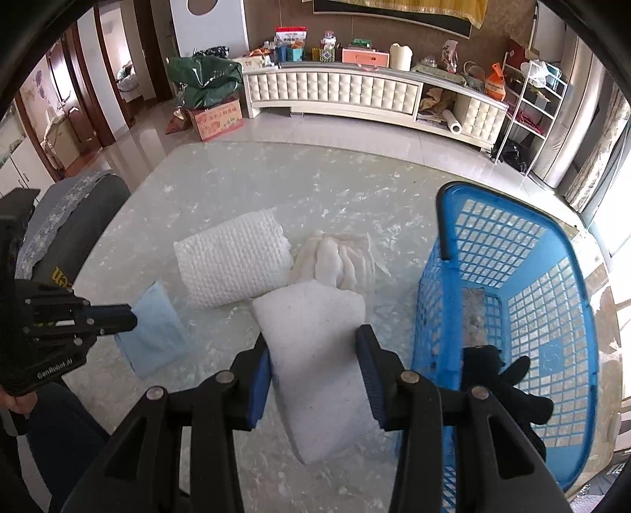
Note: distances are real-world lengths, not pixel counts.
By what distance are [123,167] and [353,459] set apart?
7.234ft

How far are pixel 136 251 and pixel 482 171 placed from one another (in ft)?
5.27

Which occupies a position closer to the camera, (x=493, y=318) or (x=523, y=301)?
(x=523, y=301)

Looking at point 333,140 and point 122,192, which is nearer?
point 122,192

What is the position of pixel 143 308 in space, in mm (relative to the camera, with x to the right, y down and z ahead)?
(-154, 35, 170)

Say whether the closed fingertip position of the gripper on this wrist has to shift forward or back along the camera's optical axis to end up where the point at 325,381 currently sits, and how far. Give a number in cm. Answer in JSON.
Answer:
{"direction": "back", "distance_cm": 2.5}

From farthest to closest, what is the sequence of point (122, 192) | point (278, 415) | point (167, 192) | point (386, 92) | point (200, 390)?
point (386, 92), point (122, 192), point (167, 192), point (278, 415), point (200, 390)

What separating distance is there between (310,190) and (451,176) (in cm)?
27.6

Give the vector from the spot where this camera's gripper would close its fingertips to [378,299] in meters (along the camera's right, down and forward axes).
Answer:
(0.068, -0.002, 0.139)

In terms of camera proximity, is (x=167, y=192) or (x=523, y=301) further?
(x=167, y=192)

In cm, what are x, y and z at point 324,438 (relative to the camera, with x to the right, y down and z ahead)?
(0.3, 8.5, 9.9)

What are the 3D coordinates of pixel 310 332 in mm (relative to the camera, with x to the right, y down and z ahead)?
(-3, 30, 110)

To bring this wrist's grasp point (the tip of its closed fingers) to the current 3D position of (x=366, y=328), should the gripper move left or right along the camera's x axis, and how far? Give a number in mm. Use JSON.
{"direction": "right", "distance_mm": 23}

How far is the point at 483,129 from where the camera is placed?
107.8 centimetres

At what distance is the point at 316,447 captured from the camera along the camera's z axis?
9.8 cm

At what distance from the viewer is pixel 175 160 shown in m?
0.45

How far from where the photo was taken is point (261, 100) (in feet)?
4.26

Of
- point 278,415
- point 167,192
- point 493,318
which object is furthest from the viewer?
point 167,192

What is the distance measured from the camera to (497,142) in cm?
110.1

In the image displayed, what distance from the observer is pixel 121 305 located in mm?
161

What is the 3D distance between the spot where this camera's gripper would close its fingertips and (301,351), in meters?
0.03

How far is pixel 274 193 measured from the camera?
1.193 ft

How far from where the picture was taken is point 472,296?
0.24m

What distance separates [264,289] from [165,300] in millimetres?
111

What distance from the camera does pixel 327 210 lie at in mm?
342

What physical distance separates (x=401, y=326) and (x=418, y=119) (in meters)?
1.50

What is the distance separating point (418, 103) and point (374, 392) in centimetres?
156.4
